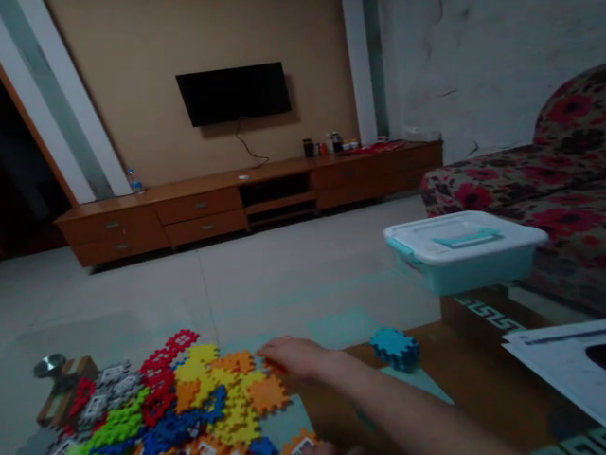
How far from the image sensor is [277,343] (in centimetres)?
52.4

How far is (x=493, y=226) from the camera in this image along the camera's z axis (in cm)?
69.7

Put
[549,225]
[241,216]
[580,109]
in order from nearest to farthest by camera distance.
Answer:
1. [549,225]
2. [580,109]
3. [241,216]

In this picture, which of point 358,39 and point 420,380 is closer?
point 420,380

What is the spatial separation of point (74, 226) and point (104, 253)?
0.899 feet

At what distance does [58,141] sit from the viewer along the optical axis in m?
1.580

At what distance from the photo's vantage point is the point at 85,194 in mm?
1873

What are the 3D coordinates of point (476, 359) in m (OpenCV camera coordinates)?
(0.448, 0.453, 0.963)

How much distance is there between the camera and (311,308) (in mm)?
1174

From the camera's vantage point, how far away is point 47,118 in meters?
1.454

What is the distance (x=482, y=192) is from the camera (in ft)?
3.852

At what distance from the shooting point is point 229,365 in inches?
20.86

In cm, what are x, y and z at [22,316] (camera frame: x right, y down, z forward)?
(-150.0, 63.3, 149.4)

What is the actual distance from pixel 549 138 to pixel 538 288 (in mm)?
921

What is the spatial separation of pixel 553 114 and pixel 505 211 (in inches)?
30.39

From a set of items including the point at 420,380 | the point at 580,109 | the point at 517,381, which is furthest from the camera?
the point at 580,109

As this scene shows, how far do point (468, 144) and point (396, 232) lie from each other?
1902 millimetres

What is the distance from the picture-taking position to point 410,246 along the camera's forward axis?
65.3 cm

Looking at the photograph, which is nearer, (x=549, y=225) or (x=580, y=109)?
(x=549, y=225)

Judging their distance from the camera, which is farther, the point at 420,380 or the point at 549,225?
the point at 549,225

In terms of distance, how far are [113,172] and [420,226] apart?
193.4 centimetres

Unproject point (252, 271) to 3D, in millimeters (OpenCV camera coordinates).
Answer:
(-257, 276, 1508)

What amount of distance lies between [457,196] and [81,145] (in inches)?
80.96
